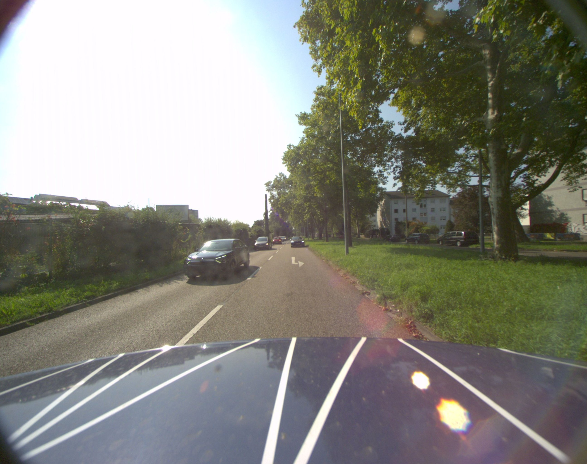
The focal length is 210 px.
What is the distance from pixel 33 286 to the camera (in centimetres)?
611

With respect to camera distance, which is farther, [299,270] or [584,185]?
[584,185]

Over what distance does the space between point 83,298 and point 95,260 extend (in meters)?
3.38

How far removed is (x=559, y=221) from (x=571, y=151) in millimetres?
12705

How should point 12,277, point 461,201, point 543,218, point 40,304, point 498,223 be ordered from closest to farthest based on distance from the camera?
point 40,304 → point 12,277 → point 498,223 → point 543,218 → point 461,201

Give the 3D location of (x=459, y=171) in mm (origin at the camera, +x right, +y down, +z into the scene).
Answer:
(21007, -8025, 26231)

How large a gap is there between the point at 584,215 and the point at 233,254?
124ft

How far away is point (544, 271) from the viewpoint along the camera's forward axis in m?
6.49

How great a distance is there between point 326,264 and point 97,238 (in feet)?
32.9

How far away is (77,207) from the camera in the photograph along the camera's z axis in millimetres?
52875

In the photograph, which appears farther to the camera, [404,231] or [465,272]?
[404,231]

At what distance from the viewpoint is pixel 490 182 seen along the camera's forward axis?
27.3ft

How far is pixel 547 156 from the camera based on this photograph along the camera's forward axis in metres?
21.5

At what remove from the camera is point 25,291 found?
582cm

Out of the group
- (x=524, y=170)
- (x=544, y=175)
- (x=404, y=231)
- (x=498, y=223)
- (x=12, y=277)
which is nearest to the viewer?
(x=12, y=277)

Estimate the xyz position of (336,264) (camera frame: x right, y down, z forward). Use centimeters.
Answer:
(189, 139, 938)

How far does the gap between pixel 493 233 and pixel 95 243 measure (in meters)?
15.8

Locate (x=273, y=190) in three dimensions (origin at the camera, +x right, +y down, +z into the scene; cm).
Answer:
(-468, -984, 4614)

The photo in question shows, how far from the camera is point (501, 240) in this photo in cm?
789

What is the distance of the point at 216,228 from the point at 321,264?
32.8 feet

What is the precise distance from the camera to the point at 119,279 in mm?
7876

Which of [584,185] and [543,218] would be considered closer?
[584,185]

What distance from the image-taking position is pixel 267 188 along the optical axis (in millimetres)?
45338
